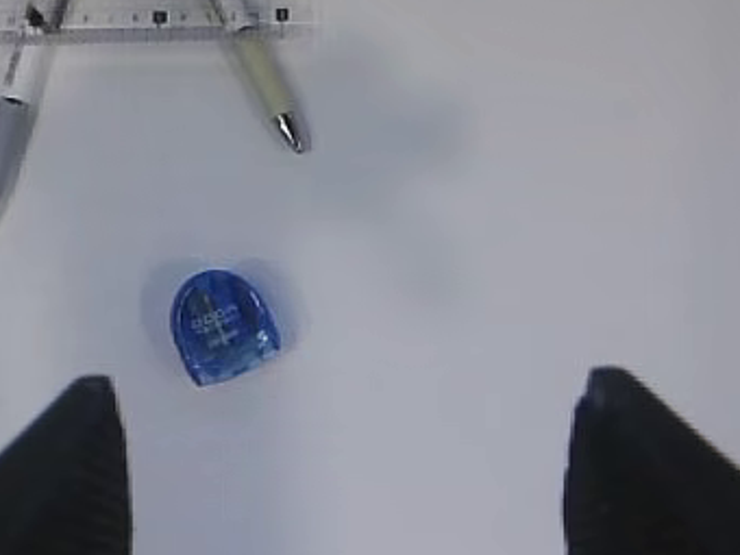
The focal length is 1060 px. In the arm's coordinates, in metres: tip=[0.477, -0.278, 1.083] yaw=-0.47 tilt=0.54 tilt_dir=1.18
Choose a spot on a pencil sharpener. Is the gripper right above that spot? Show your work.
Pencil sharpener: pixel (223, 323)
Spot straight below the gripper: (359, 324)
Error right in the image: about -0.050 m
Error up in the image: about 0.001 m
Image right, in the arm's axes = (cos(yaw), sin(yaw)) = (cos(-0.47), sin(-0.47)) = (0.892, -0.453)
Image up, in the arm's axes = (-sin(yaw), cos(yaw)) = (0.453, 0.892)
Move = error right * image right + error up * image up = -0.050 * (0.892, -0.453) + 0.001 * (0.453, 0.892) = (-0.044, 0.024) m
Goal = tip + move = (0.477, -0.278) + (-0.044, 0.024) = (0.433, -0.254) m
Distance to move = sqrt((-0.044)^2 + 0.024^2) = 0.050 m
Lined up (within 0.02 m)? 0.050 >= 0.02, so no
